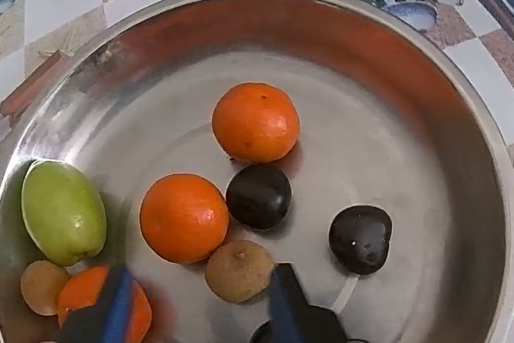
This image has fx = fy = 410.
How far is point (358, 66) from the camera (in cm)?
17.7
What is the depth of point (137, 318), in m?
0.15
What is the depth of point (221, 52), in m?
0.20
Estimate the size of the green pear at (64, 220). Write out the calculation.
Physical size ~ 4.8 cm
Edge pixels: (53, 160), (73, 264)
Apparent size = sqrt((73 - 53)**2 + (264 - 160)**2) = 106 px
